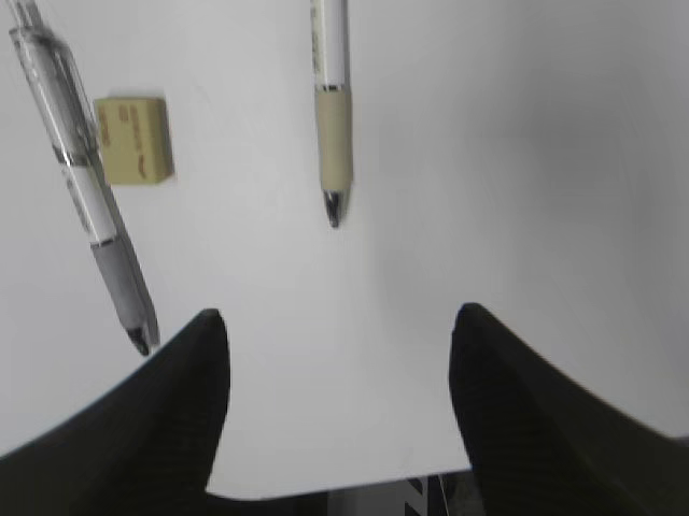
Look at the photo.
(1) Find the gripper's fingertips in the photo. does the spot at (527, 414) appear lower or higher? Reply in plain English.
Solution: In the photo, the spot at (527, 414) appears lower than the gripper's fingertips.
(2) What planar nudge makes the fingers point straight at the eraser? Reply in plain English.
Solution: Aiming the tool tip at the eraser without moving forward requires 75 millimeters to the left and 30 millimeters up.
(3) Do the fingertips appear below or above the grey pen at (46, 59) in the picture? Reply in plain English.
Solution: The fingertips appear below the grey pen at (46, 59) in the picture.
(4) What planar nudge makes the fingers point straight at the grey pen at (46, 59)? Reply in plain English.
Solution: Aiming the tool tip at the grey pen at (46, 59) without moving forward requires 105 millimeters to the left and 52 millimeters up.
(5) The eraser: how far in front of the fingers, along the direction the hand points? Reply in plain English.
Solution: For the fingertips to be even with the eraser, the arm must advance 97 millimeters.
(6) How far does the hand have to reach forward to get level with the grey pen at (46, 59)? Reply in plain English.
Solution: Projected onto the approach axis, the distance from the fingertips to the grey pen at (46, 59) comes to 106 millimeters.
